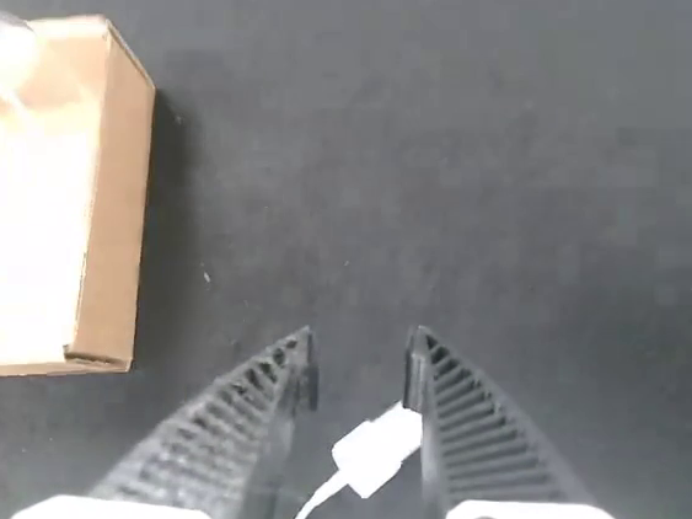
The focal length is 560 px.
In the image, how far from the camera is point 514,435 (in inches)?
3.75

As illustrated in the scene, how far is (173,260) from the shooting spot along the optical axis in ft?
0.874

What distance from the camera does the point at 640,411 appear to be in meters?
0.220

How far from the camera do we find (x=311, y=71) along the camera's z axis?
280mm

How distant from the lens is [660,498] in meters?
0.212

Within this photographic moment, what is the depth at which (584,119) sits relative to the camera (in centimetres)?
25.3

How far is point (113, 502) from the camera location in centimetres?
7.9

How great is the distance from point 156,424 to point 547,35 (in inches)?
10.04

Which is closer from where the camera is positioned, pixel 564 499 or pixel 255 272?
pixel 564 499

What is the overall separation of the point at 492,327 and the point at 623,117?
113mm

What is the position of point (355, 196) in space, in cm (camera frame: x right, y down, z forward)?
(0.5, -3.0, 26.1)

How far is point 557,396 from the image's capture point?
22.7 cm

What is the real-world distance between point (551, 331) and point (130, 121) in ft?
0.692

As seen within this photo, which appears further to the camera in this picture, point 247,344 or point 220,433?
point 247,344

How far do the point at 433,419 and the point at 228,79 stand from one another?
234 mm

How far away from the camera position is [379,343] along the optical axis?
0.242 meters

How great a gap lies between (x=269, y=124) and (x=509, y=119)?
115 mm

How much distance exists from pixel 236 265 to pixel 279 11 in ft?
0.445

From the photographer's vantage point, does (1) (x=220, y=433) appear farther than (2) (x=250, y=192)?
No

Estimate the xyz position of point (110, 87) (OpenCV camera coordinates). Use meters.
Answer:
(-0.103, -0.075, 0.246)

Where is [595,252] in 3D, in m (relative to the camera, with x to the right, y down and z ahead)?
(0.107, -0.003, 0.238)
